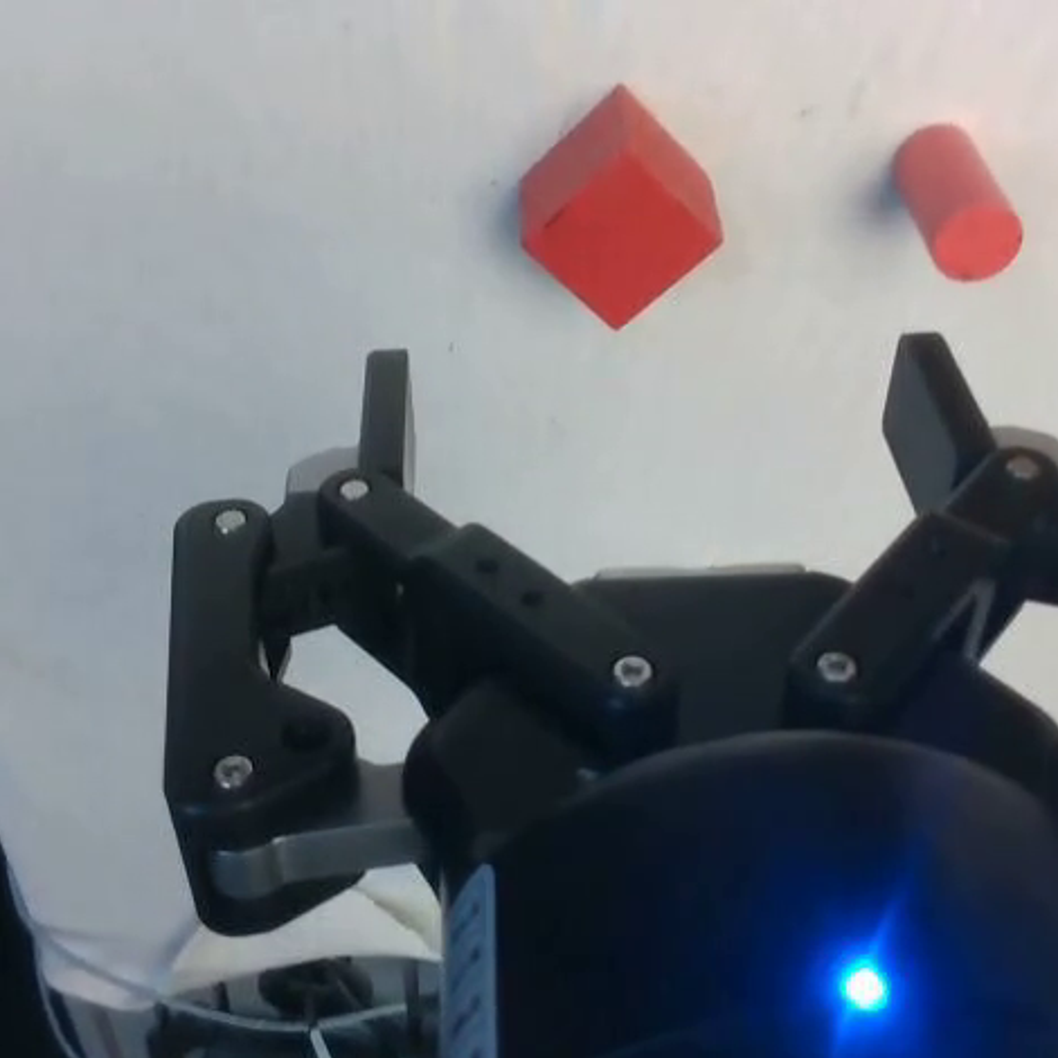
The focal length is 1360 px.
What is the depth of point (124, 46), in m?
0.47
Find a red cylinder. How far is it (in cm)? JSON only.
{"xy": [964, 214], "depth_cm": 44.3}
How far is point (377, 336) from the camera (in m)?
0.54
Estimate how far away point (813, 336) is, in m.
0.54
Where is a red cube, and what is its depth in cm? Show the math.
Pixel: (620, 203)
Edges: (556, 147), (680, 277)
Size in the image = sqrt((680 - 556)**2 + (277 - 147)**2) = 180 px
Real size ~ 6.5 cm
Distance = focal length * real size / size in the image = 1360 * 6.5 / 180 = 49.1 cm
